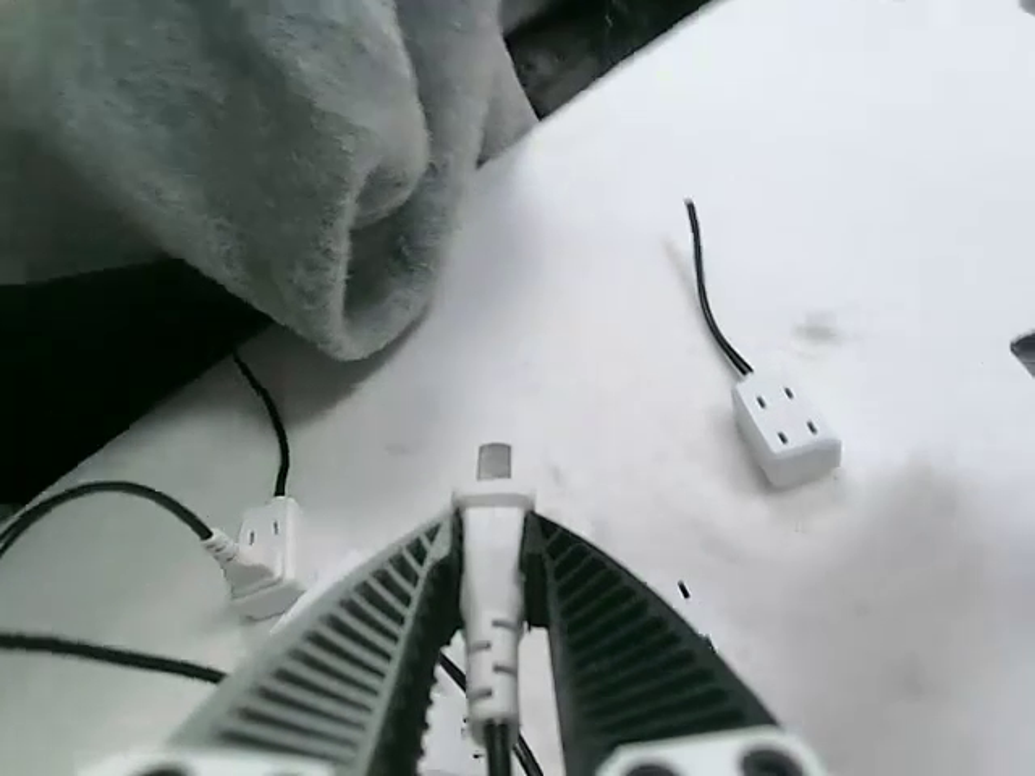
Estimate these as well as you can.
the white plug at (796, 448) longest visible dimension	1.8 inches
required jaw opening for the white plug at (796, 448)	1.0 inches
